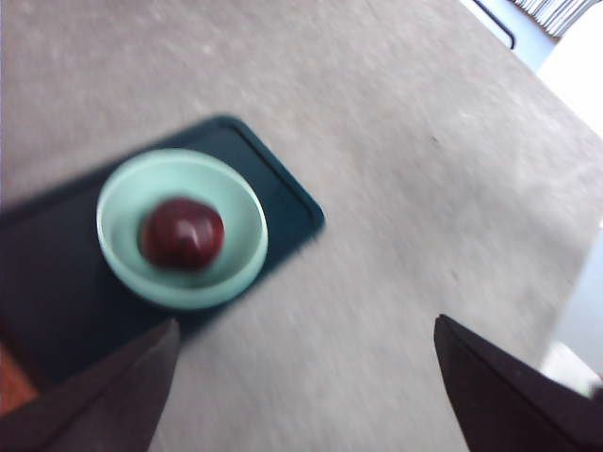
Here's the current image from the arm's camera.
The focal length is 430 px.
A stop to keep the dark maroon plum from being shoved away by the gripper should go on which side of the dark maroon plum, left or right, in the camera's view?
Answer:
left
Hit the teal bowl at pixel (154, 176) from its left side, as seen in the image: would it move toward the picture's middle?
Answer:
yes
